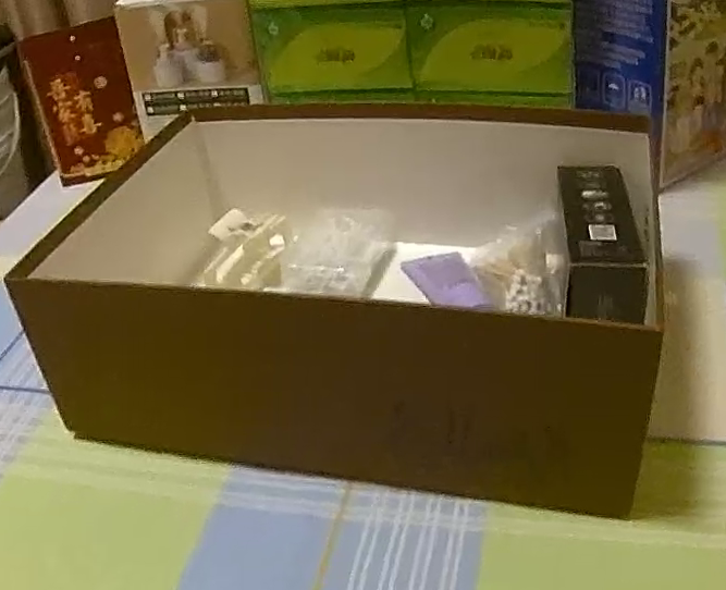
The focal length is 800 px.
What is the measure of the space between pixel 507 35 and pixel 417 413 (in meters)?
0.381

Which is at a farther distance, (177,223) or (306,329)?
(177,223)

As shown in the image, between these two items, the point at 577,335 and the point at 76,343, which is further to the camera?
the point at 76,343

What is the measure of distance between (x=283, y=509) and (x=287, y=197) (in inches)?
11.24

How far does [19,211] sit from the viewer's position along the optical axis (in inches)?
30.27

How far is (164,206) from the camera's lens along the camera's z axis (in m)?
0.582

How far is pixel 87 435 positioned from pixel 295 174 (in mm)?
254

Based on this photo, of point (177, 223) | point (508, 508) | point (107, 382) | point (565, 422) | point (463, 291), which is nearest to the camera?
point (565, 422)

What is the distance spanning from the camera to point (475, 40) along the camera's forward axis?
0.647m

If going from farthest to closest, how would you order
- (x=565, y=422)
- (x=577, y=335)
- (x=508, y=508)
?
(x=508, y=508) > (x=565, y=422) > (x=577, y=335)

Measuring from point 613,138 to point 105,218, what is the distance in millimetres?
340

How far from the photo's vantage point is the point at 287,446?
0.428 m

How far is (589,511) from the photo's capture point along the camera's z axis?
391 millimetres

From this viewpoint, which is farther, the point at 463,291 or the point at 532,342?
the point at 463,291

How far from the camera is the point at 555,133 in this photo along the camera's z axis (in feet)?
1.769

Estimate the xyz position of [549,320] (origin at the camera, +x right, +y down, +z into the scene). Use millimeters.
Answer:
(78, 9, 335)

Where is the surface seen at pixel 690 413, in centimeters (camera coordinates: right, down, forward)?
(19.3, 6.3, 44.7)

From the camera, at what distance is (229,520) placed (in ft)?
1.363

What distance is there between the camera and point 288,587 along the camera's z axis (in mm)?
373

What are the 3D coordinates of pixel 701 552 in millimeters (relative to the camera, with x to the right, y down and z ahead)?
(170, 121, 364)

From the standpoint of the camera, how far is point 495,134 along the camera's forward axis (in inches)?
21.70

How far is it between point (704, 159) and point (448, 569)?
501mm

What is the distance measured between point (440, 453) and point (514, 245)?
211 mm
